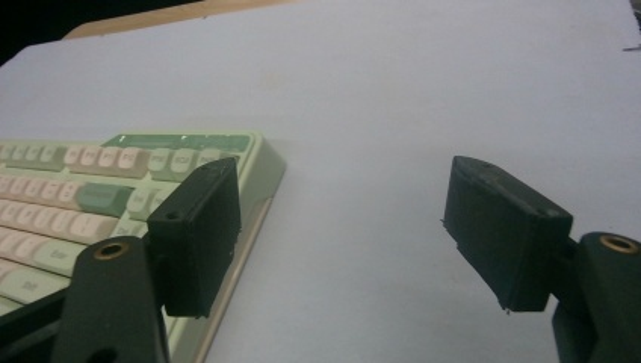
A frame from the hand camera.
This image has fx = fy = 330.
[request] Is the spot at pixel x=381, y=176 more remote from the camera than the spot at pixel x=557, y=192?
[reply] Yep
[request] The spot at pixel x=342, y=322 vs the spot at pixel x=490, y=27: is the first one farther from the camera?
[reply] Nope
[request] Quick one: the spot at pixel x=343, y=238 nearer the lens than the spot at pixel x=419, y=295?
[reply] Nope
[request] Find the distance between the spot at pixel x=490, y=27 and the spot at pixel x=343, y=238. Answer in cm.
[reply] 18.7 centimeters
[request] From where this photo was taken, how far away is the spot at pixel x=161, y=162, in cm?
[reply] 19.0 centimeters
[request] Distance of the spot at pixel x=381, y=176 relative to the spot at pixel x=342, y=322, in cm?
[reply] 8.1 centimeters
